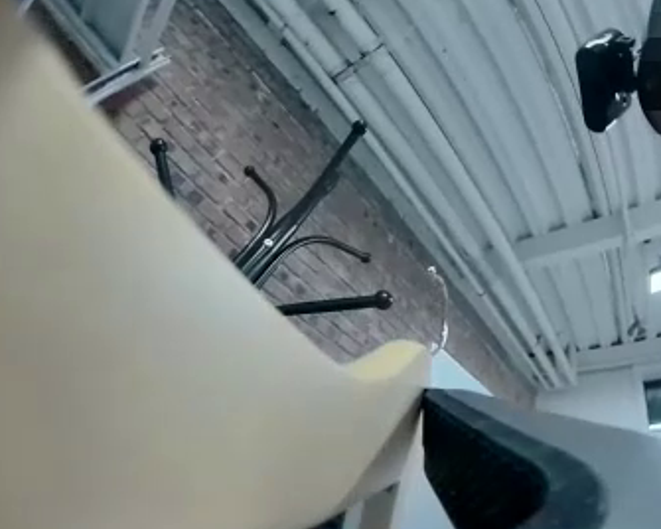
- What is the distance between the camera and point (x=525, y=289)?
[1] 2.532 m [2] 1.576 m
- 2
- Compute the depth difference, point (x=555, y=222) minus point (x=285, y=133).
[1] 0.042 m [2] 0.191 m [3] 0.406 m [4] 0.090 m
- 3
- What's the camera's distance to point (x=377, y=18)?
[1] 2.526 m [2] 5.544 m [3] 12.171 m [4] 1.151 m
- 4
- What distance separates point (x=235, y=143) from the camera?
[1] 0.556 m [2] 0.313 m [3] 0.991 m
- 3
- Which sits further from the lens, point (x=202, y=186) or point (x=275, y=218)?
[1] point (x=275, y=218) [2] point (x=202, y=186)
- 2
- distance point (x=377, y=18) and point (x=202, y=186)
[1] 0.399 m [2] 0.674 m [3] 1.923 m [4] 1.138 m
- 4
